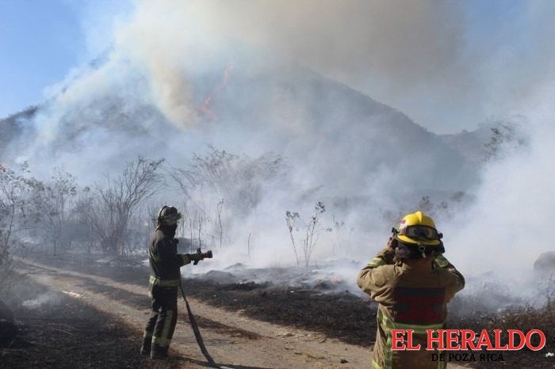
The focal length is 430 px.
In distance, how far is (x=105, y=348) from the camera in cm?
586

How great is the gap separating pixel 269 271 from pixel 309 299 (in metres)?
5.71

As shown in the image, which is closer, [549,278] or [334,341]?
[334,341]

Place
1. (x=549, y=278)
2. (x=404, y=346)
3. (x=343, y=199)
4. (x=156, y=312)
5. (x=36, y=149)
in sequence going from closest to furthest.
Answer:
(x=404, y=346) → (x=156, y=312) → (x=549, y=278) → (x=343, y=199) → (x=36, y=149)

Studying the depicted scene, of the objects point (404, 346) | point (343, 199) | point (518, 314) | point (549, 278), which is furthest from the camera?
point (343, 199)

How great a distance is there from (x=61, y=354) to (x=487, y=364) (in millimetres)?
5513

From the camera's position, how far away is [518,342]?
6117mm

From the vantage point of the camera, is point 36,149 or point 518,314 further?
point 36,149

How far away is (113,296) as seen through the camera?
37.6ft

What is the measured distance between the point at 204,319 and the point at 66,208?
3124 cm

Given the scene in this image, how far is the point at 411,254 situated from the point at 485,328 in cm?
530

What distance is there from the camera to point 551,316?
6699mm

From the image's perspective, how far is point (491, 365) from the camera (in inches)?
217

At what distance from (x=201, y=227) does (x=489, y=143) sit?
17574 millimetres

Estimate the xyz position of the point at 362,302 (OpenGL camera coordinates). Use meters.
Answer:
(1.89, -2.63, -9.46)

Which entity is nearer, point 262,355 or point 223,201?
point 262,355

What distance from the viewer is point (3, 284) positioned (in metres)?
9.36

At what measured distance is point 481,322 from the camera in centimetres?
732

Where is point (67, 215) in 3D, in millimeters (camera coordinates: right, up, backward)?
(-16041, -2396, -32656)

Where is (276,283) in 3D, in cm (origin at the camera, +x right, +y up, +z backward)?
(-4, -306, -1312)

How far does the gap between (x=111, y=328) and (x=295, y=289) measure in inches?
225

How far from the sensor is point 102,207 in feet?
94.1

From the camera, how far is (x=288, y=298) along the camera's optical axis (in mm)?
10570
